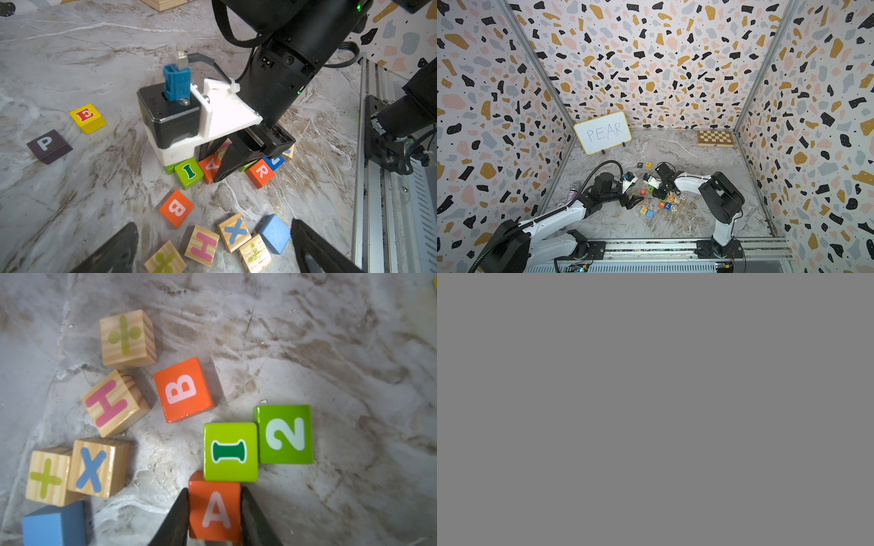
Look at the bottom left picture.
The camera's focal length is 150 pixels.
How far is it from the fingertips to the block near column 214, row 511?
Around 11 millimetres to the block near column 214, row 511.
